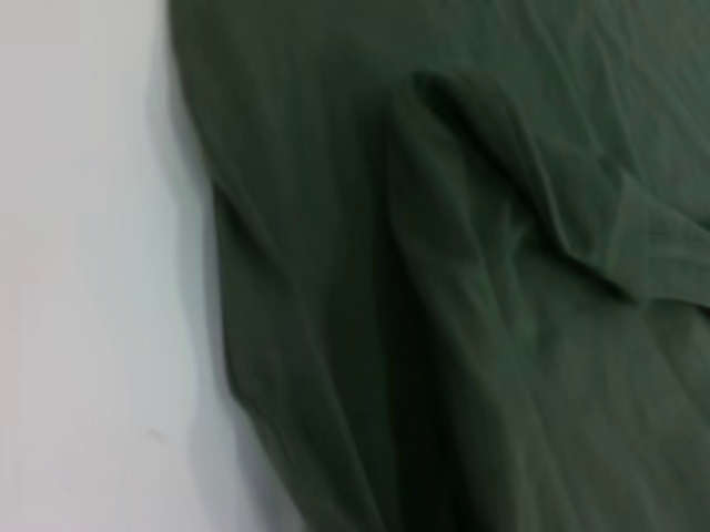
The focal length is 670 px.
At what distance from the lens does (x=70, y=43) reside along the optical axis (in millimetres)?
202

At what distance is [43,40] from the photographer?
19.7 cm

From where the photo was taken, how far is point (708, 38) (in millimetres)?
518
